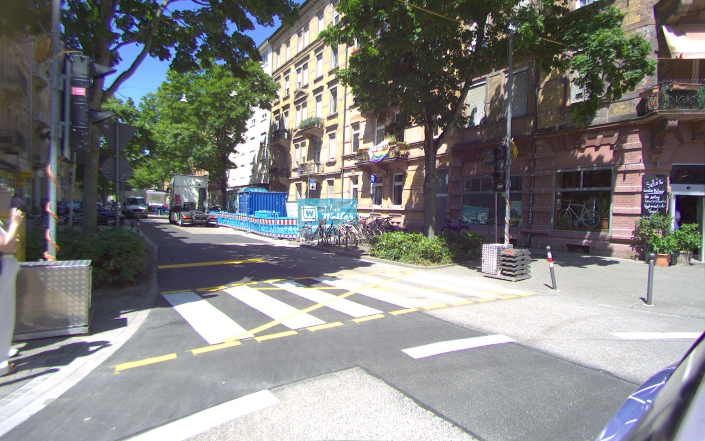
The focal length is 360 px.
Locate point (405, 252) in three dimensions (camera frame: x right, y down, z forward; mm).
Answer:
(1797, 1097, 11424)

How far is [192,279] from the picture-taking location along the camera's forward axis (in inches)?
304

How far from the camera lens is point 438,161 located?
18474 mm

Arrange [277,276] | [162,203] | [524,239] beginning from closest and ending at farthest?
1. [277,276]
2. [524,239]
3. [162,203]

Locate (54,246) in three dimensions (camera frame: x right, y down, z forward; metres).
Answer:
(-4.69, 0.46, 5.83)

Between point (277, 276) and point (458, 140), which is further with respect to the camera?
point (458, 140)

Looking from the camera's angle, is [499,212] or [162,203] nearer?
[499,212]

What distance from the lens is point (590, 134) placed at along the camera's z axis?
12.8 meters

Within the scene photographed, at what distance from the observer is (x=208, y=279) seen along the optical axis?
24.7 feet

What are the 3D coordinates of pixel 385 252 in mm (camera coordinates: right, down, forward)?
(1195, 1091, 11481)

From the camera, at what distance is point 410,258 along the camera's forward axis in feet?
35.8

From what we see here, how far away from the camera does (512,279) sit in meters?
8.77

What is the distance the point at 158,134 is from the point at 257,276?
2809 cm

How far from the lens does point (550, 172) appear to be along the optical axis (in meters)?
14.4

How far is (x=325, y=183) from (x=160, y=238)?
13.4 m

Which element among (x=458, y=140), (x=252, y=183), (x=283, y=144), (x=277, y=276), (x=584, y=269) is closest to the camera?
(x=277, y=276)

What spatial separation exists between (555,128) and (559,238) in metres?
3.92

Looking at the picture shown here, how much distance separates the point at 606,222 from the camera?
12.4 metres

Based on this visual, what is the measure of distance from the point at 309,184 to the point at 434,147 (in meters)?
13.2

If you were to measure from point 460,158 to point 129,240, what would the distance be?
1515 cm

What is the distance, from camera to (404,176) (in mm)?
20602

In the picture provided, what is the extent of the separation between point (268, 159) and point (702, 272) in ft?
108

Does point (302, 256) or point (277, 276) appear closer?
point (277, 276)
